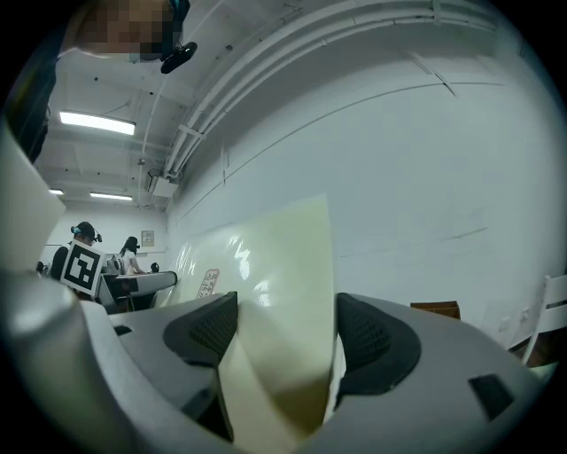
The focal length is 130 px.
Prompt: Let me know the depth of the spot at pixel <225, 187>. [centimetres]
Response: 161.1cm

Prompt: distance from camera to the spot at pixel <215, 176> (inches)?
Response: 69.7in

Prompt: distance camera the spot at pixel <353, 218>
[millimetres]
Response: 789mm

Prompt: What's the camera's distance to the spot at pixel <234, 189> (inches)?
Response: 58.8in

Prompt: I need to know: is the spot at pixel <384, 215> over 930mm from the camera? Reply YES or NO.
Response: NO

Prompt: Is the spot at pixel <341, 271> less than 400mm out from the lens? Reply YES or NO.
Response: NO

